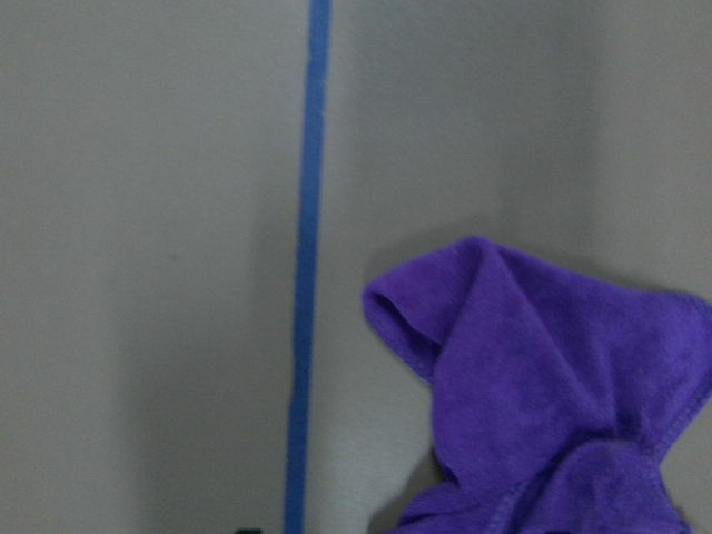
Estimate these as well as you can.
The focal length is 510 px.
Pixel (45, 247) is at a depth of 24.7 cm.
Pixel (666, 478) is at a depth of 23.5 cm.
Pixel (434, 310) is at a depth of 23.3 cm.
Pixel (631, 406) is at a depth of 23.1 cm.
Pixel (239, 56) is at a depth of 23.7 cm.
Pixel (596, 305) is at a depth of 22.8 cm.
